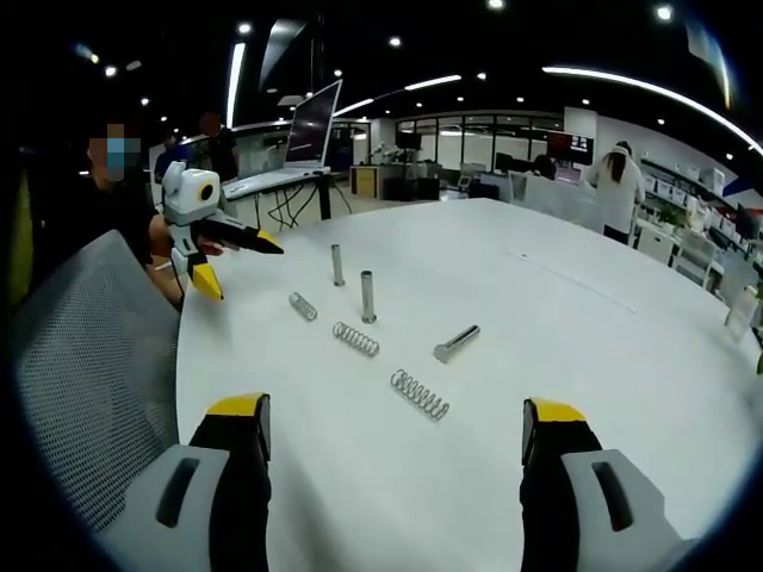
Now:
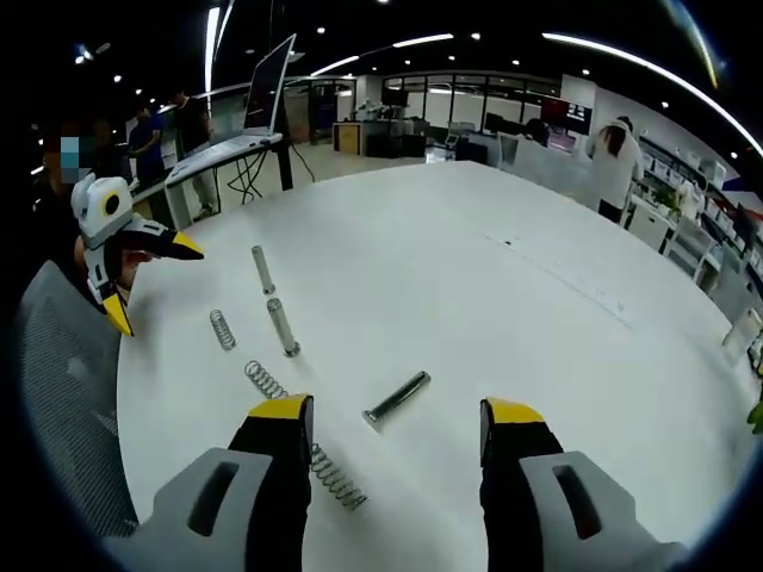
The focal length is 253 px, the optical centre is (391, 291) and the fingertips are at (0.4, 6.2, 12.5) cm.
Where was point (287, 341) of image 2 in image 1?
[369, 310]
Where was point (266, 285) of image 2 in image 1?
[338, 278]
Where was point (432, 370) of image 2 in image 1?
[480, 326]
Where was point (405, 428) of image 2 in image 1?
[465, 364]
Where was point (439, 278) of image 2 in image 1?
[475, 278]
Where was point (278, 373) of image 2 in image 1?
[360, 333]
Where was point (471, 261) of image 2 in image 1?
[498, 268]
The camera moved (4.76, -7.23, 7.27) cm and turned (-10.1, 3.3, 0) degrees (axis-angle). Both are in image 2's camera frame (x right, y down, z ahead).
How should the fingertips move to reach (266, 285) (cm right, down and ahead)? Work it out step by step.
Match in image 1: (338, 278)
Lens distortion: too large to triangulate
Depth ≈ 26.5 cm
Right of the camera ≈ -14.3 cm
Down from the camera ≈ -0.7 cm
From the fingertips = (right, down, depth) - fingertips = (-14.3, -0.7, 26.5) - (0.4, 6.2, 12.5) = (-14.7, -6.9, 14.0) cm
Between the fingers? no
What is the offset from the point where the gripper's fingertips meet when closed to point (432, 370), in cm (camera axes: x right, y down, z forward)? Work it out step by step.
Match in image 1: (480, 326)
Lens distortion: small
With the camera's turn undone = (480, 326) rotated by (10.1, -3.3, 0) degrees = (463, 281)
Parallax in y = 281 - 370 = -89 px
Pixels from centre = 281 - 291 = -10 px
Depth = (focal length × move down - pixels from centre × move ahead) / parallax = (253 × (-7.23) - (-10) × 7.27) / (-89) = (-1829.19 - (-72.7)) / (-89) = -1756.49 / (-89) = 19.7 cm
Right of the camera ≈ 3.3 cm
Down from the camera ≈ 6.5 cm
From the fingertips = (right, down, depth) - fingertips = (3.3, 6.5, 19.7) - (0.4, 6.2, 12.5) = (2.9, 0.3, 7.2) cm
Between the fingers? no
